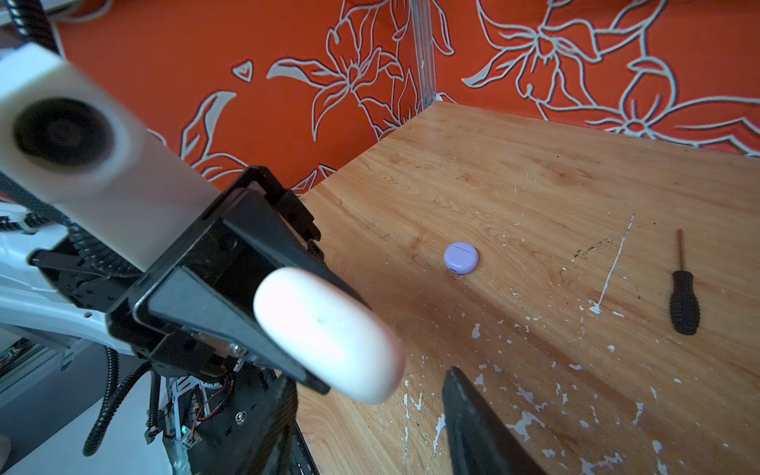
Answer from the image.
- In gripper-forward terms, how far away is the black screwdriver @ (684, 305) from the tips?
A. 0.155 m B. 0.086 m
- A.
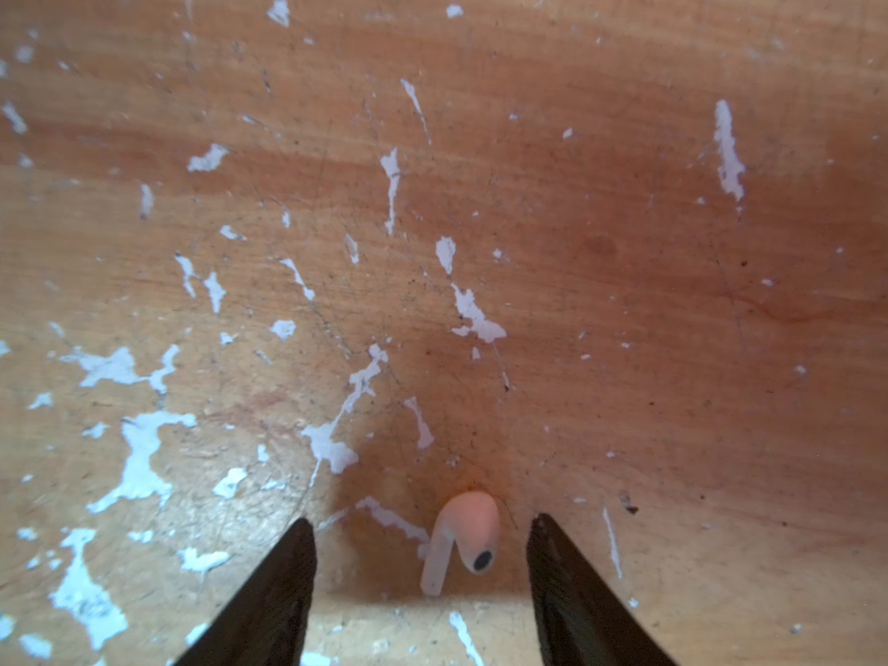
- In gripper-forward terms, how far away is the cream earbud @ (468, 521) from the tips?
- 0.008 m
